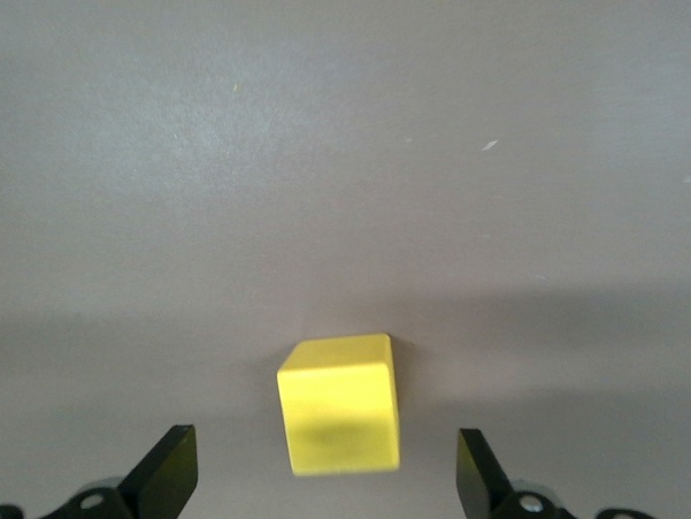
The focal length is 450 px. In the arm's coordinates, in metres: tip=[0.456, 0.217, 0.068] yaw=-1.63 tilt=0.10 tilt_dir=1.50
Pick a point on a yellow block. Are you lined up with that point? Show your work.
Yellow block: pixel (340, 403)
Going straight down, the gripper lands at: (340, 409)
Offset right in the picture ≈ 0.000 m
Offset up in the picture ≈ 0.003 m
Picture right, in the arm's axes = (cos(yaw), sin(yaw)) = (cos(-1.63), sin(-1.63)) = (-0.059, -0.998)
Picture up, in the arm's axes = (-sin(yaw), cos(yaw)) = (0.998, -0.059)
Move = offset right · picture right + offset up · picture up = 0.000 · (-0.059, -0.998) + 0.003 · (0.998, -0.059) = (0.003, 0.000) m
Goal = tip + move = (0.456, 0.217) + (0.003, 0.000) = (0.459, 0.217) m
Length of the move = √(0.003² + 0.000²) = 0.003 m
Lined up (within 0.02 m)? 0.003 < 0.02, so yes
